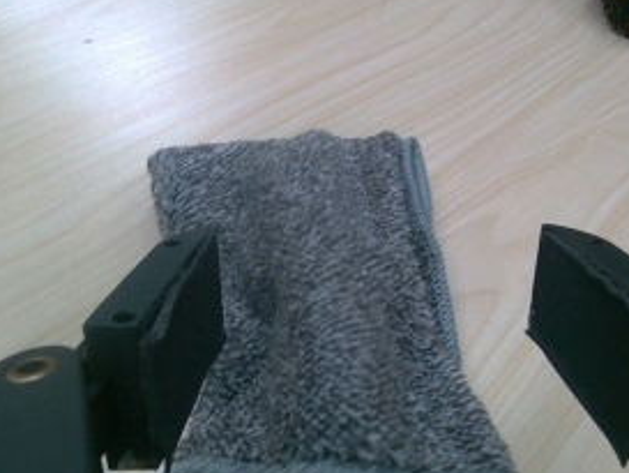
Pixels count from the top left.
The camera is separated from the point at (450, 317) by 0.177m.
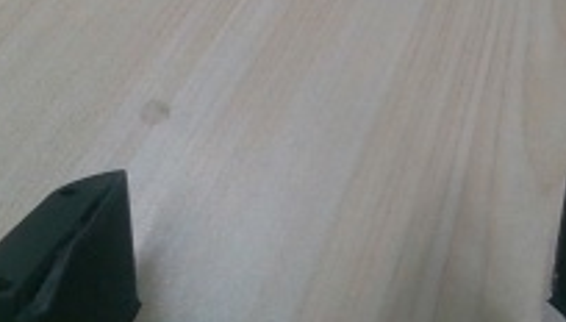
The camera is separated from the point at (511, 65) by 0.145m.
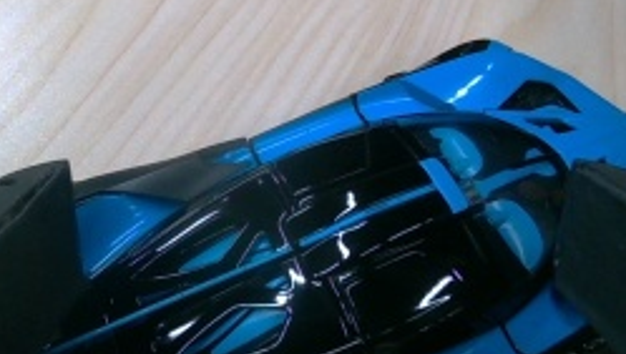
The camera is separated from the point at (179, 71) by 0.153m.
